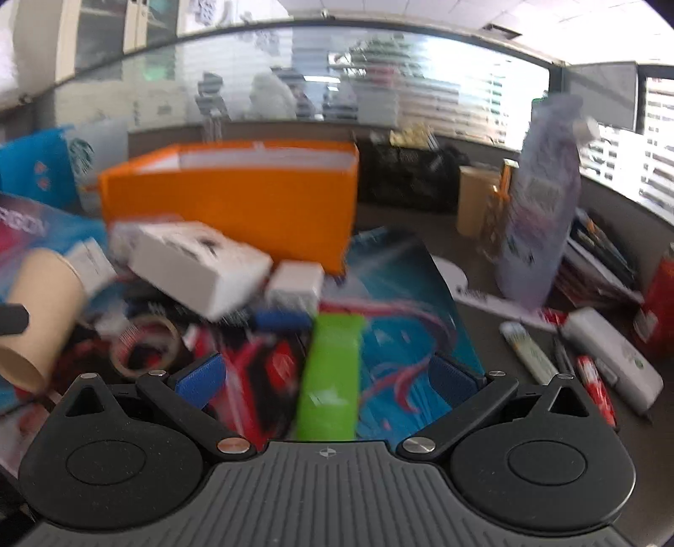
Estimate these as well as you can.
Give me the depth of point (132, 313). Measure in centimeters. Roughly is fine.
Looks like 21 cm.
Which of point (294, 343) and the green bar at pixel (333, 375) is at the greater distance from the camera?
My answer is point (294, 343).
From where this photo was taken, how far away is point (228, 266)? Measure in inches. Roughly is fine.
Depth: 8 in.
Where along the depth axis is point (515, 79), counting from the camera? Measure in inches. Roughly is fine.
Close to 17 in.
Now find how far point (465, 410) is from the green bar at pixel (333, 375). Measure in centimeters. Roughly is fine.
Looks like 12 cm.
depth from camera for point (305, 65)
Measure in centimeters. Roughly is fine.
Maybe 50 cm.
